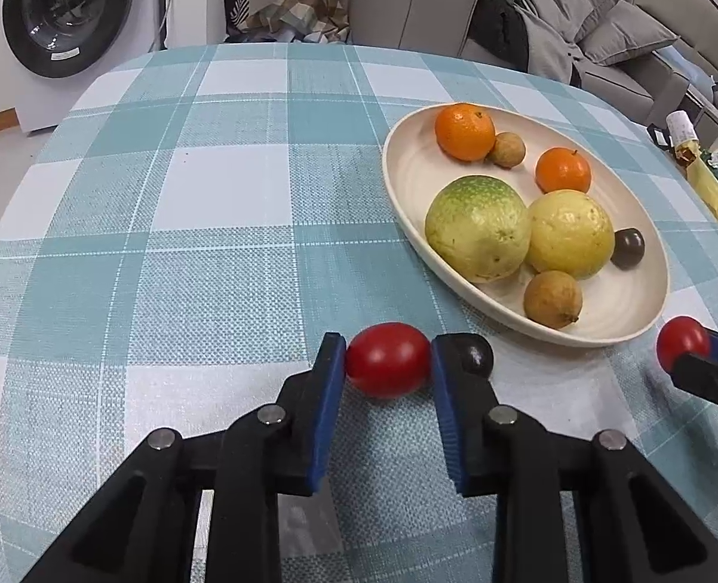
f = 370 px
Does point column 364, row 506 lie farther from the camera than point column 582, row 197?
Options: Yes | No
No

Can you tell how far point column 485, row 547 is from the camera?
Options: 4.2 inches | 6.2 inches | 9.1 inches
4.2 inches

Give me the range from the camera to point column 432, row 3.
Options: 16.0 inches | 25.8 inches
25.8 inches

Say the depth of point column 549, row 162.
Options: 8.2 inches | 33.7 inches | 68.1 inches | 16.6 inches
8.2 inches

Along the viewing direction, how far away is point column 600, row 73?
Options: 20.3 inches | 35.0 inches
35.0 inches

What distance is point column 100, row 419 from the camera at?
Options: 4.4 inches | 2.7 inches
4.4 inches

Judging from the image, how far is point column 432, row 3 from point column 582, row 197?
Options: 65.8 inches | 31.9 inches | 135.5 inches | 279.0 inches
31.9 inches

